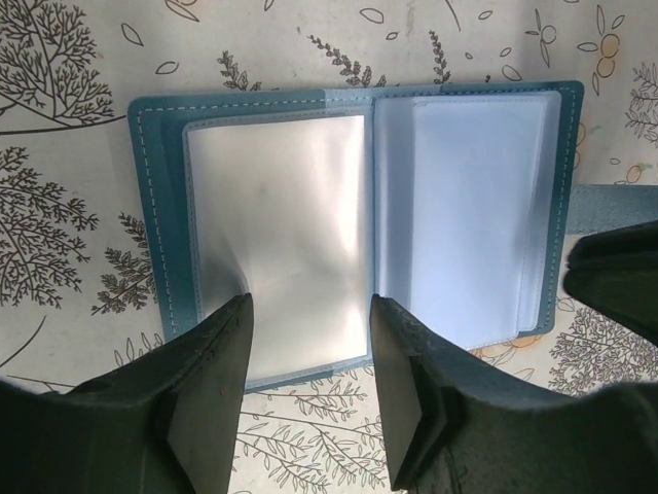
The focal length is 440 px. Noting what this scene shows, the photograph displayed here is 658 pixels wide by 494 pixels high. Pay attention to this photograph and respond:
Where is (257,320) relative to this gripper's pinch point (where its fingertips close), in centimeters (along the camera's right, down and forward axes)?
(-2.0, 0.5, 0.6)

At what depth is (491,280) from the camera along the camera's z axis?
0.175m

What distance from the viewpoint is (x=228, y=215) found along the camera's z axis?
5.55 inches

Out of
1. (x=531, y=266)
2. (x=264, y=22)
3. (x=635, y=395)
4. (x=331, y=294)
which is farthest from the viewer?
(x=531, y=266)

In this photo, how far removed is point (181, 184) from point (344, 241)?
0.058m

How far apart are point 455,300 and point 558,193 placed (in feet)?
0.199

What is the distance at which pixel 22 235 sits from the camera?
0.126m

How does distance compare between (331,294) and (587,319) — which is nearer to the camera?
(331,294)

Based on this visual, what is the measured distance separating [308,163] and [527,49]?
0.096m

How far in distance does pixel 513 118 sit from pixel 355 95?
0.058 meters

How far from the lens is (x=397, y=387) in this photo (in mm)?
103

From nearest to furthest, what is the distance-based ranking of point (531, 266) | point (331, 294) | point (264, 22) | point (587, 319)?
point (264, 22) → point (331, 294) → point (531, 266) → point (587, 319)

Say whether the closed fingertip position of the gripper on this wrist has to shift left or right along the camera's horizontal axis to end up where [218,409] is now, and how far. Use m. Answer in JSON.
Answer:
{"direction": "left", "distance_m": 0.020}

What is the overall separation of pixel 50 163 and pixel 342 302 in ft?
0.338

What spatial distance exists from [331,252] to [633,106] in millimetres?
148

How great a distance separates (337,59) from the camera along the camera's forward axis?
14.4 centimetres

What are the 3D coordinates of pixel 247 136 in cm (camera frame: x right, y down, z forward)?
(-2.5, -3.4, 13.6)

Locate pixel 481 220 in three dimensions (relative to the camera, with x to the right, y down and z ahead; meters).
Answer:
(0.056, -0.010, 0.165)

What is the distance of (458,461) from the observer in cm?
6.1

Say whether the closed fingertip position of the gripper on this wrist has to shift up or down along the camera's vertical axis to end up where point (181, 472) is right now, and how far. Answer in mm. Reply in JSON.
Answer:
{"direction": "down", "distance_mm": 17}

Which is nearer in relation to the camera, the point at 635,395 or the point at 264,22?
the point at 635,395

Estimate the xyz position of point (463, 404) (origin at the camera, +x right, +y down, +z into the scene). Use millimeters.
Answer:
(18, 22, 60)

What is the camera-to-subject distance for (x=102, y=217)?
132 millimetres

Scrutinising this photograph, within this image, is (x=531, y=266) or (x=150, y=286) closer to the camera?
(x=150, y=286)

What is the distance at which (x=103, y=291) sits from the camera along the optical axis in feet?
0.451

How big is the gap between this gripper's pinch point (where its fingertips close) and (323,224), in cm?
2.8

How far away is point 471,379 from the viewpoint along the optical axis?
0.078m
